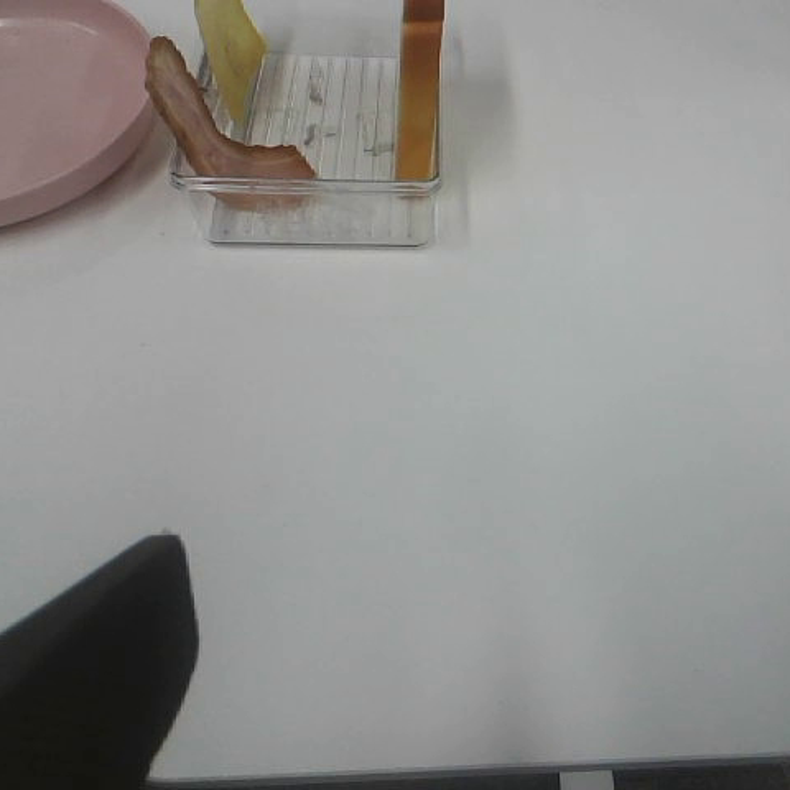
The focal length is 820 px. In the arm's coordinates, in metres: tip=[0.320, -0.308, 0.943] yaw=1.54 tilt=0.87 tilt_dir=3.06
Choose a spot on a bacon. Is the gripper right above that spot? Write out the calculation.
Bacon: at (204, 145)
Going straight down, the gripper lands at: (445, 729)
Offset right in the picture ≈ -0.129 m
Offset up in the picture ≈ 0.273 m
Picture right, in the arm's axes = (cos(yaw), sin(yaw)) = (cos(1.54), sin(1.54)) = (0.031, 1.000)
Picture up, in the arm's axes = (-sin(yaw), cos(yaw)) = (-1.000, 0.031)
Move = offset right × picture right + offset up × picture up = -0.129 × (0.031, 1.000) + 0.273 × (-1.000, 0.031) = (-0.277, -0.121) m
New position = tip + move = (0.320, -0.308) + (-0.277, -0.121) = (0.043, -0.429) m
Length of the move = √((-0.277)² + (-0.121)²) = 0.302 m
Lined up (within 0.02 m)? 0.302 ≥ 0.02, so no
